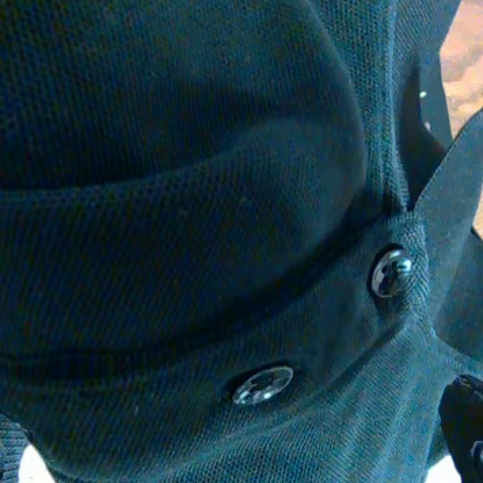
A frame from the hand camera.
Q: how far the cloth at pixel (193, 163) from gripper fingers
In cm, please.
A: The gap is 5.5 cm.
